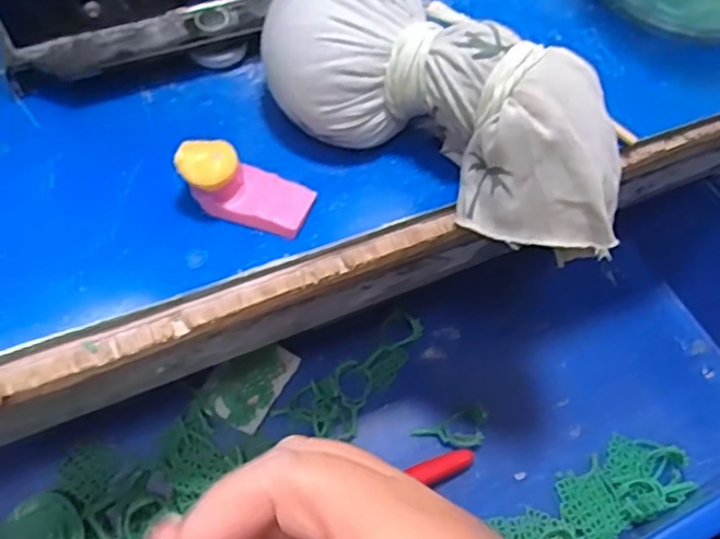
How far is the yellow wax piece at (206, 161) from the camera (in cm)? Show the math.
Edge pixels: (173, 163), (240, 163)
True span ≈ 2.3 cm
Span in the image = 240 - 173 = 67 px
Focal length ≈ 630 px
Depth = focal length * true span / span in the image = 630 * 2.3 / 67 = 21.6 cm
